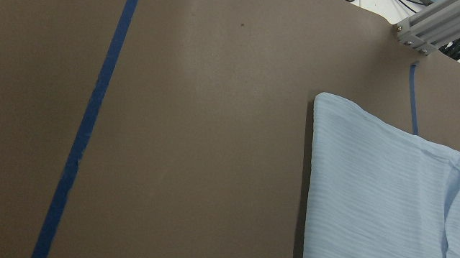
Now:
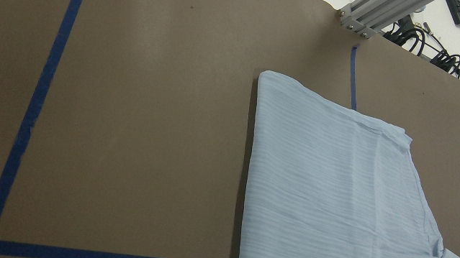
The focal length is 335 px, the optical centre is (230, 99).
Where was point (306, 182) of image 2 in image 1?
[369, 219]
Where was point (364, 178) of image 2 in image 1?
[432, 213]
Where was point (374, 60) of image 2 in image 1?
[435, 78]
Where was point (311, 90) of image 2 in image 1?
[371, 114]
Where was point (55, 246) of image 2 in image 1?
out of view
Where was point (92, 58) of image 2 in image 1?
[141, 82]
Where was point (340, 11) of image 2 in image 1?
[396, 26]
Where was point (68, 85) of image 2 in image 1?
[117, 112]
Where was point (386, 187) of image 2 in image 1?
[455, 223]
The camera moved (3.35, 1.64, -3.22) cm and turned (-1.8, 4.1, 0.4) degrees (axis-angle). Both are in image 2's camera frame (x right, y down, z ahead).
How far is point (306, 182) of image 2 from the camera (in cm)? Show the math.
Same point in image 1: (369, 219)
Lens distortion: small
With the camera's turn undone = (369, 219) rotated by (1.8, -4.1, -0.4) degrees = (341, 203)
Disparity in x = 341 - 306 = 35 px
Pixels from centre = 341 - 230 = 111 px
Depth = (focal length · move right - pixels from centre · move ahead) / disparity = (335 · 3.35 - 111 · (-3.22)) / 35 = (1122.25 - (-357.42)) / 35 = 1479.67 / 35 = 42.3 cm
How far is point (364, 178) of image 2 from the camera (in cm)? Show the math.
Same point in image 1: (432, 213)
Lens distortion: small
With the camera's turn undone = (432, 213) rotated by (1.8, -4.1, -0.4) degrees = (400, 196)
Disparity in x = 400 - 364 = 36 px
Pixels from centre = 400 - 230 = 170 px
Depth = (focal length · move right - pixels from centre · move ahead) / disparity = (335 · 3.35 - 170 · (-3.22)) / 36 = (1122.25 - (-547.4)) / 36 = 1669.65 / 36 = 46.4 cm
